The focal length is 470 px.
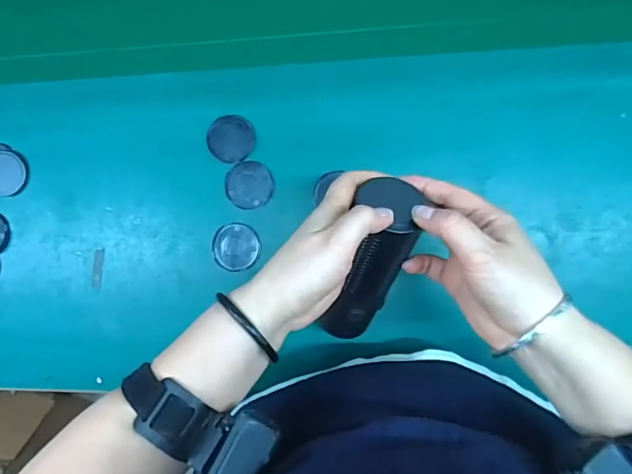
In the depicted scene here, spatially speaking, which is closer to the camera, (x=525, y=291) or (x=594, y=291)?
(x=525, y=291)

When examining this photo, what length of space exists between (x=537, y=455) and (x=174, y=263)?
1.162 ft

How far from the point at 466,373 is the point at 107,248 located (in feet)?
1.22

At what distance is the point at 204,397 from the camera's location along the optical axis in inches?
11.26

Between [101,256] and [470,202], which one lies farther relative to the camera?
[101,256]

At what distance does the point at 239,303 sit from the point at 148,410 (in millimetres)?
85

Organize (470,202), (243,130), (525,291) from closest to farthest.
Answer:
(525,291) → (470,202) → (243,130)

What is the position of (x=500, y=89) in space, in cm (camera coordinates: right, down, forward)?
(17.7, -14.7, 48.9)

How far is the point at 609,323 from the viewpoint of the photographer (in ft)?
1.64

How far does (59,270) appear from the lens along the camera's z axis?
1.598 feet

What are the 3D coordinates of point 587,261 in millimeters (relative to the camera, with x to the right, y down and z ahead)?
(254, 22, 494)

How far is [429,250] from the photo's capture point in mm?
377

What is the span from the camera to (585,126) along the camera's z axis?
19.36 inches

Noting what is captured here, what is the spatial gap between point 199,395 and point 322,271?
10.8 cm

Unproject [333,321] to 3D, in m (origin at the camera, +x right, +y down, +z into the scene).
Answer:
(0.012, 0.077, 0.439)

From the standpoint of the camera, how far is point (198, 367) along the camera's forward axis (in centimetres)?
28.9

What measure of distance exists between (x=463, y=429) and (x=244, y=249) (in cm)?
26.9

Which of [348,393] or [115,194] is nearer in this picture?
[348,393]

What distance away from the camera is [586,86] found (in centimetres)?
49.1

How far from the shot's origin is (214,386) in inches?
11.41

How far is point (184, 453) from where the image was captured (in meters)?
0.28

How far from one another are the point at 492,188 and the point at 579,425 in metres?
0.24

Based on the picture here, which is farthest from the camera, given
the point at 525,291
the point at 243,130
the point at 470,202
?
the point at 243,130
